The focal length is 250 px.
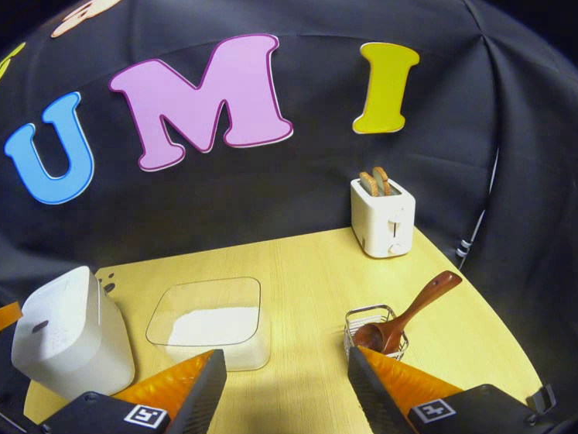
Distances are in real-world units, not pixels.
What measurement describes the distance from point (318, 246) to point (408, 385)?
0.618 m

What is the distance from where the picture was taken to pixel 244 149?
21.56 inches

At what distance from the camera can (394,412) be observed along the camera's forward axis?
0.062m

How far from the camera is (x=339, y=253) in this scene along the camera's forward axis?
0.647 m

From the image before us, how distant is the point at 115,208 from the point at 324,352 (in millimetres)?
633

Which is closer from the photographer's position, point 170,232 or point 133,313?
point 133,313

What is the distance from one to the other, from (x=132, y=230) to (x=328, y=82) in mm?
668

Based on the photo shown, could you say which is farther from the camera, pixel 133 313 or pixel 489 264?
pixel 489 264

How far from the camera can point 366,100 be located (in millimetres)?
515

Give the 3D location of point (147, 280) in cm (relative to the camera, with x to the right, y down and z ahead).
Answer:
(-42.2, 20.4, 63.6)

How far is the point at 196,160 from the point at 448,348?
2.186ft

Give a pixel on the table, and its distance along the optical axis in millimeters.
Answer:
(291, 427), 231 millimeters

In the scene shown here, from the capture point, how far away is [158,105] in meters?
0.422

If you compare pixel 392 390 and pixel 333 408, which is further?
pixel 333 408

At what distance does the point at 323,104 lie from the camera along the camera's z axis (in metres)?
0.510

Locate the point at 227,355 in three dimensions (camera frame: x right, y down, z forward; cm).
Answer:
(-9.0, 22.6, 30.5)

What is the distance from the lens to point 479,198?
0.628m

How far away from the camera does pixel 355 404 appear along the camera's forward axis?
0.838ft
